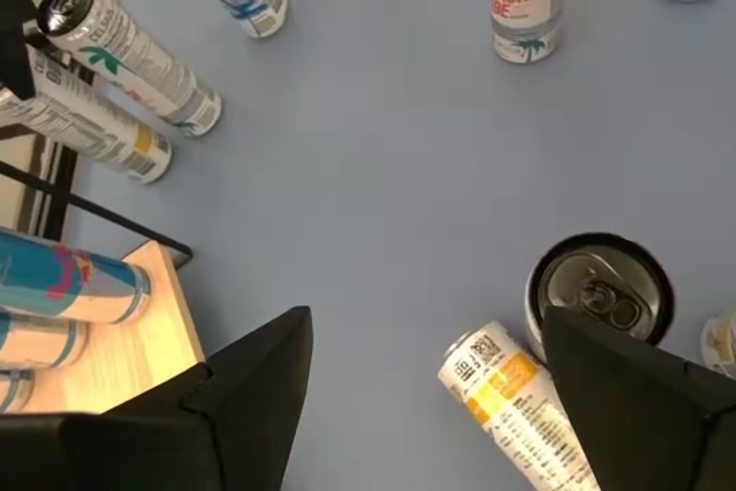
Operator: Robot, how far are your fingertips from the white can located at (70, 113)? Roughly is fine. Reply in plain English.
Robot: Right now, the white can located at (70, 113) is 40 centimeters from the gripper tips.
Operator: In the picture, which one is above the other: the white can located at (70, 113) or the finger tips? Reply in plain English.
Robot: The white can located at (70, 113) appears above the finger tips in the picture.
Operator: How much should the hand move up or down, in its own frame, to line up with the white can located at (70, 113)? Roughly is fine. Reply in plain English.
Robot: The TCP, moving up or down in gripper coordinates to center on the white can located at (70, 113), needs to go 4 centimeters up.
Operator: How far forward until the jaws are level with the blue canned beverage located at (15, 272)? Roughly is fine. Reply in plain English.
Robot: Moving straight along its axis, the tool tip reaches the level of the blue canned beverage located at (15, 272) after 15 centimeters.
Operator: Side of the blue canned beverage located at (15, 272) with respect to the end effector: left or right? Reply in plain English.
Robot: In the photo, the blue canned beverage located at (15, 272) is found to the left of the gripper.
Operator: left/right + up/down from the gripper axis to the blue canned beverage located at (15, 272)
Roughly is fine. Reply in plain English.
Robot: The in-plane displacement from the gripper axis to the blue canned beverage located at (15, 272) amounts to 24 centimeters left and 5 centimeters down.
